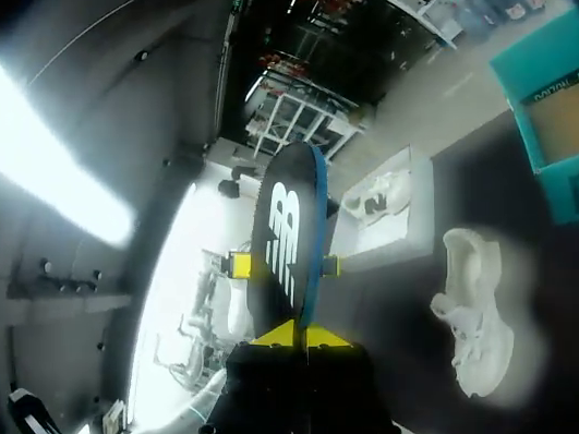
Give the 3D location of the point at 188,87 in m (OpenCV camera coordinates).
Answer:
(-1.743, -2.225, 3.213)

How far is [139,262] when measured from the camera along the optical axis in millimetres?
3857

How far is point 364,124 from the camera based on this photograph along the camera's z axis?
313.9 centimetres

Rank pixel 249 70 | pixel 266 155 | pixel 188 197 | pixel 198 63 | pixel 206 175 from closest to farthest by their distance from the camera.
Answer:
pixel 198 63 < pixel 249 70 < pixel 188 197 < pixel 206 175 < pixel 266 155

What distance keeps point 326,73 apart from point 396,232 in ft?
12.991

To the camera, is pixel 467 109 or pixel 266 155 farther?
pixel 266 155

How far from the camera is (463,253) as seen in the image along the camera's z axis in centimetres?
30.2

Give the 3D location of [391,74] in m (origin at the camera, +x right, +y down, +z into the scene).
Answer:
(1.637, -2.411, 3.018)

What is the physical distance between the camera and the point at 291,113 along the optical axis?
4.046 m

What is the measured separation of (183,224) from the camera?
4.391m

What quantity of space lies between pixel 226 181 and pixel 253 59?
2.579 m

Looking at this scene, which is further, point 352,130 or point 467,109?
point 352,130

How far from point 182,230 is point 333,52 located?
444.1cm

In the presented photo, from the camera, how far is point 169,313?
3.743 metres

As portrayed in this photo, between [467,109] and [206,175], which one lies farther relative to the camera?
[206,175]

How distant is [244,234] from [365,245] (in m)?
4.093

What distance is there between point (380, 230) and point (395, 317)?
0.305 m

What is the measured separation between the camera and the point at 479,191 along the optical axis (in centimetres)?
37.5

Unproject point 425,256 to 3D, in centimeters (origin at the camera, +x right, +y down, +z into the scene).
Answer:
(32.5, 9.0, 47.6)

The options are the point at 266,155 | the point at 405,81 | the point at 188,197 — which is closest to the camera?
the point at 405,81

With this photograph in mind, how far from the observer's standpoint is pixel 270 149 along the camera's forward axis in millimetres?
5099

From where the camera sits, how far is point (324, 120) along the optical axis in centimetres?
383.8

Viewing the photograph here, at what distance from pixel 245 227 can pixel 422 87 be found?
401.0 cm
